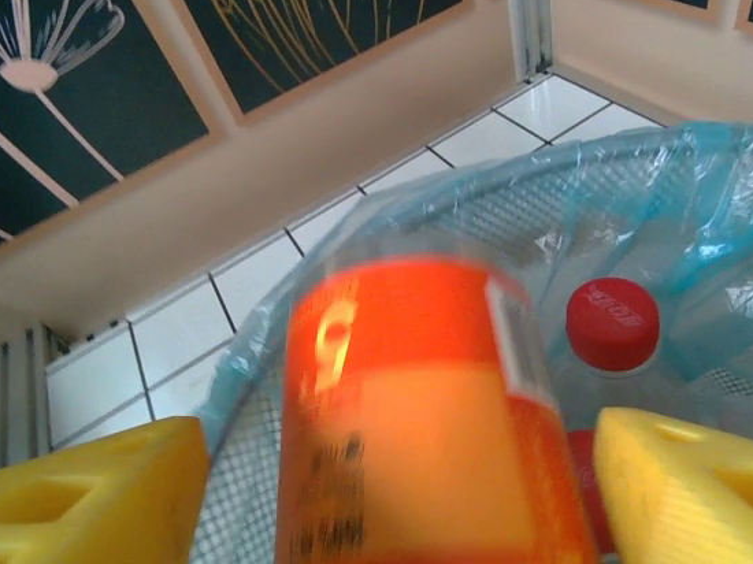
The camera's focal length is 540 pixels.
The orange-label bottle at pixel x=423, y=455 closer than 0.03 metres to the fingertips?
yes
